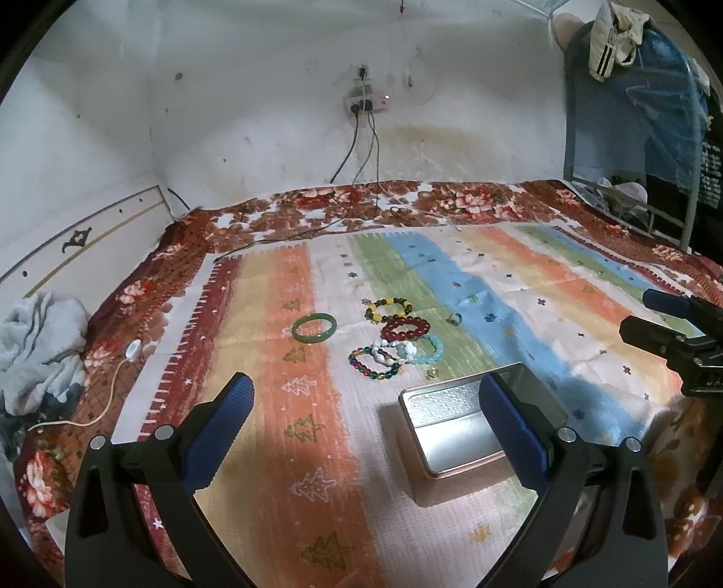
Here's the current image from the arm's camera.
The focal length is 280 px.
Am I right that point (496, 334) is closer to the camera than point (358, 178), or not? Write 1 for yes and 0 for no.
1
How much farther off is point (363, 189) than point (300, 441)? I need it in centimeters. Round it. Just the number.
86
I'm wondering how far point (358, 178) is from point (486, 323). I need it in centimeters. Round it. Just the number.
94
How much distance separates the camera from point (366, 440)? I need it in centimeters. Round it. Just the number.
26
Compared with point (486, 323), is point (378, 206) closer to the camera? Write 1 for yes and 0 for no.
0
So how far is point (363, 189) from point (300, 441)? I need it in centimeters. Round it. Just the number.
105
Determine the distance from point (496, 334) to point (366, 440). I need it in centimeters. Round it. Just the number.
27
